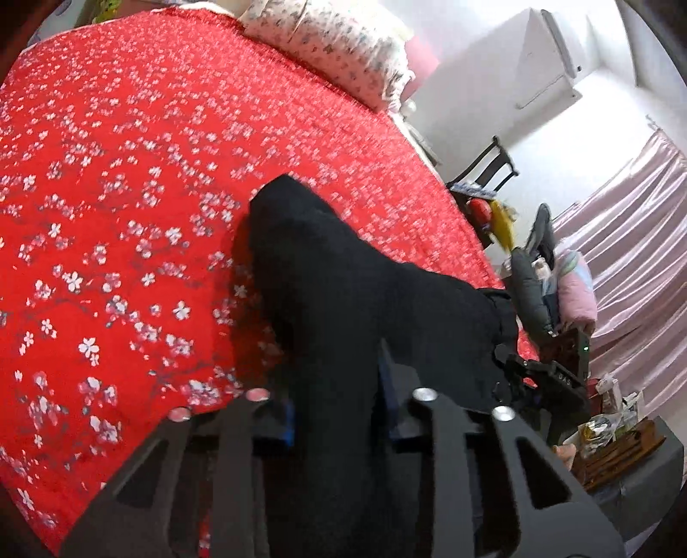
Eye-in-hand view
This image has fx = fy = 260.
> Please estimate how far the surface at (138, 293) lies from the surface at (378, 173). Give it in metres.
approx 0.489 m
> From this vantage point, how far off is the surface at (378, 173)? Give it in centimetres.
50.0 cm from the camera.
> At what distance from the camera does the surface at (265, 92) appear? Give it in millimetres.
The surface at (265, 92) sits about 388 mm away.
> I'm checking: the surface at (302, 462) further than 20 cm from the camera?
no
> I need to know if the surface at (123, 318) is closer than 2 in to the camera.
no
